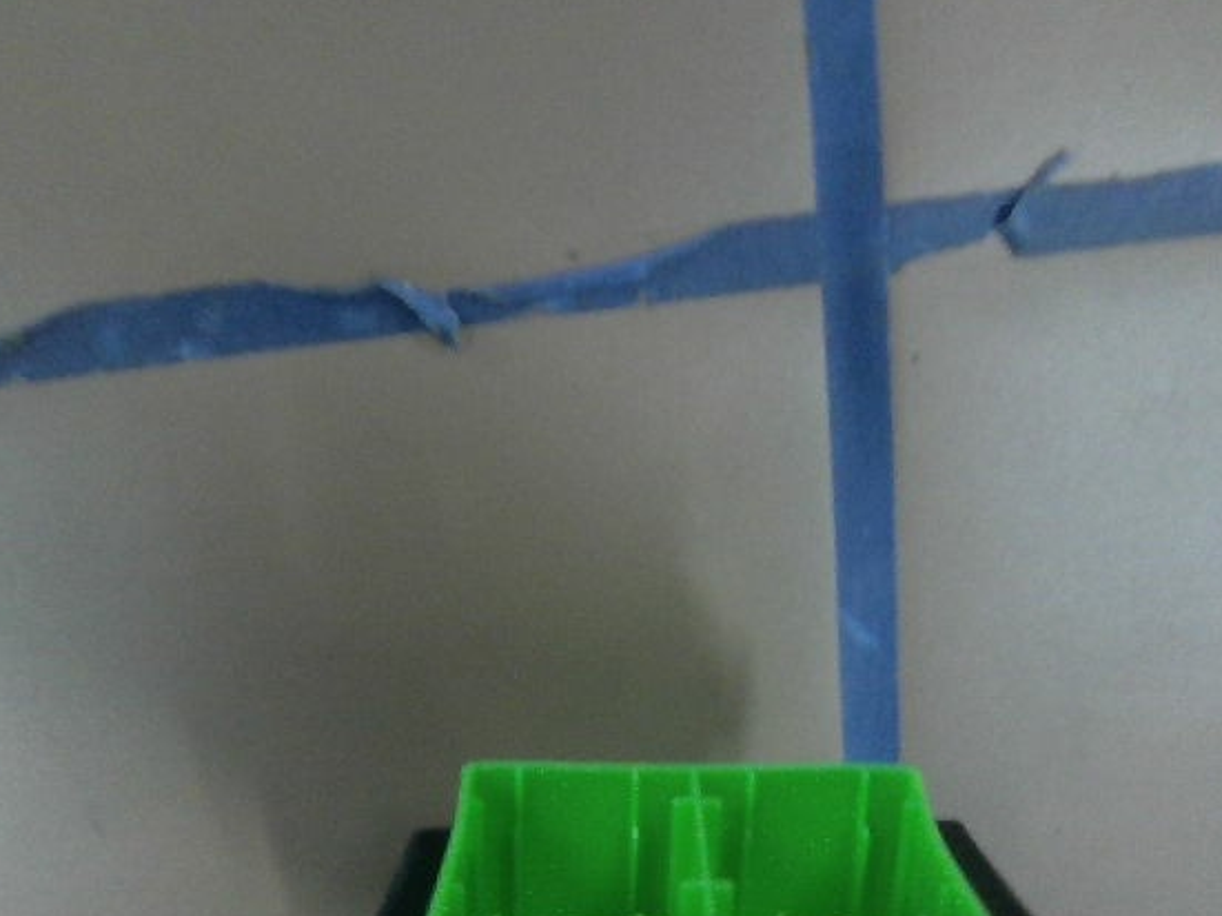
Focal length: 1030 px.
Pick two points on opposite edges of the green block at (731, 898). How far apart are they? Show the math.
True size ≈ 6.7 cm
Endpoints: (435, 898), (974, 898)
Size in the image = 974 - 435 = 539 px
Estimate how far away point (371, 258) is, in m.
0.15
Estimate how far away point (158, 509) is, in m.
0.16
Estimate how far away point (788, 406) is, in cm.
15.8
